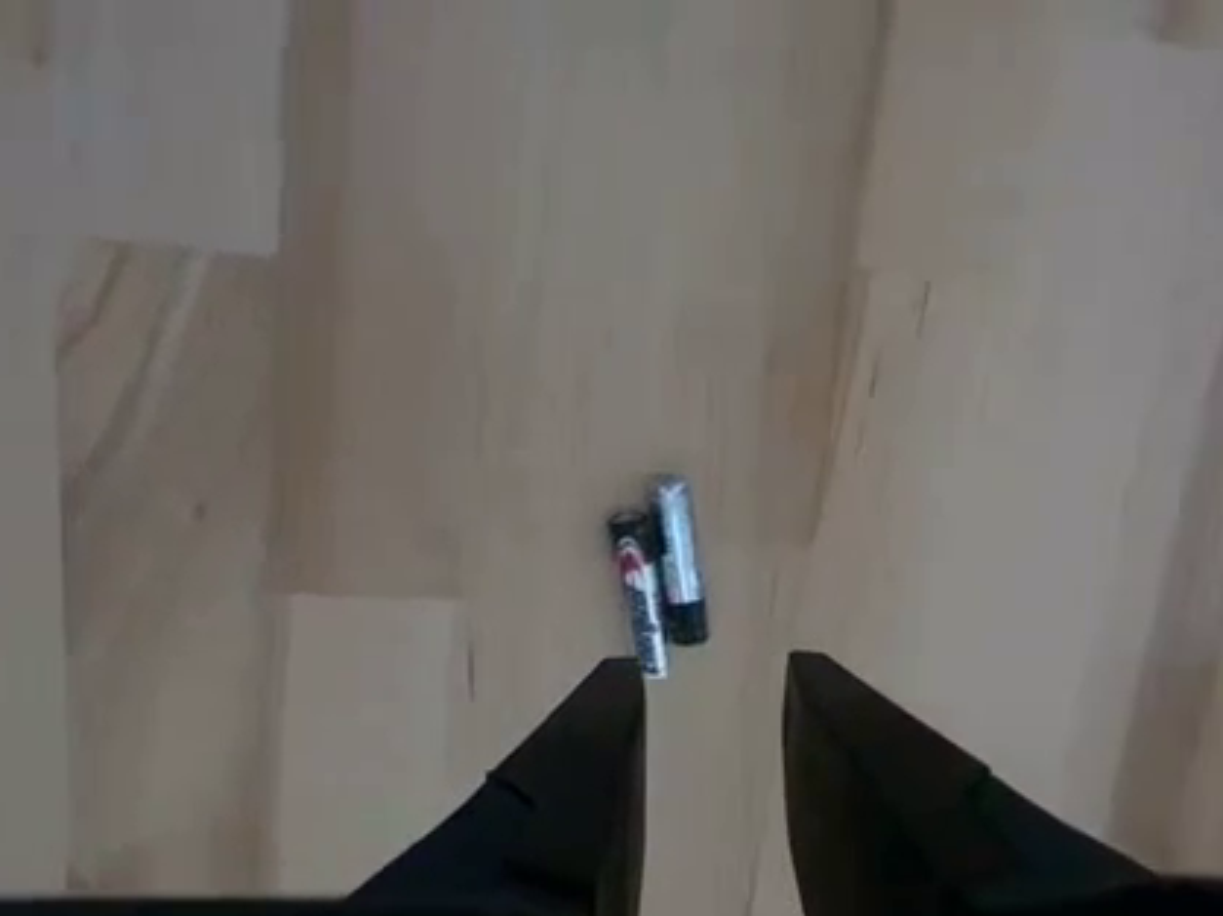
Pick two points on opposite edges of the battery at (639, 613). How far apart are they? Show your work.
Real size ≈ 4.4 cm
Opposite edges: (631, 510), (645, 673)
Size in pixels = √((645 − 631)² + (673 − 510)²) = 164 px
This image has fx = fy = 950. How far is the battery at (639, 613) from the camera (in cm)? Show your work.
Depth = focal length × real size / size in pixels = 950 × 4.4 / 164 = 25.5 cm
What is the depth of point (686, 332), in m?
0.235
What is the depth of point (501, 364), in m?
0.229
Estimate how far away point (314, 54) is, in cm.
20.7
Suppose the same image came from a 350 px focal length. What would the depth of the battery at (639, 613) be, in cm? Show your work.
Depth = focal length × real size / size in pixels = 350 × 4.4 / 164 = 9.4 cm
